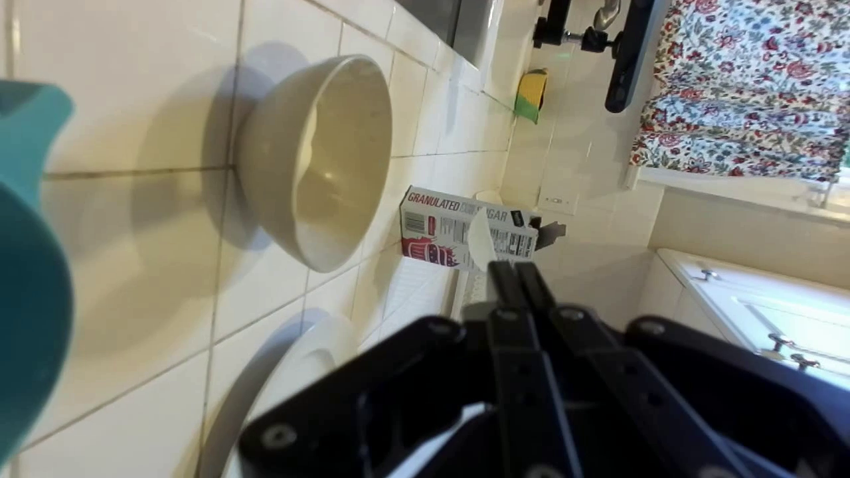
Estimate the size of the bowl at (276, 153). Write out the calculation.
Physical span ≈ 10.4 cm
Edge pixels: (284, 249), (345, 55)
Span in pixels = sqrt((345 - 284)^2 + (249 - 55)^2) = 203 px
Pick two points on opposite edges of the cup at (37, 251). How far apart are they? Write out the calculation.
Physical span ≈ 8.6 cm
Edge pixels: (37, 83), (37, 419)
Span in pixels = 419 - 83 = 336 px
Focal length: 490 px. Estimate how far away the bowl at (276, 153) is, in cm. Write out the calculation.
Distance from the camera = focal length * physical span / span in pixels = 490 * 10.4 / 203 = 25.1 cm
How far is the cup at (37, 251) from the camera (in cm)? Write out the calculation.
Distance from the camera = focal length * physical span / span in pixels = 490 * 8.6 / 336 = 12.5 cm
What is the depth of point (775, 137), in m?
1.234
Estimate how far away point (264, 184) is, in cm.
23.9
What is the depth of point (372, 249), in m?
0.529
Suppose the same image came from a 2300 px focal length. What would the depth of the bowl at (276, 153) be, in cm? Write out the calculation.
Distance from the camera = focal length * physical span / span in pixels = 2300 * 10.4 / 203 = 117.8 cm
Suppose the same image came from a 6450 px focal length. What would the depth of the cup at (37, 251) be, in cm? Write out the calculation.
Distance from the camera = focal length * physical span / span in pixels = 6450 * 8.6 / 336 = 165.1 cm
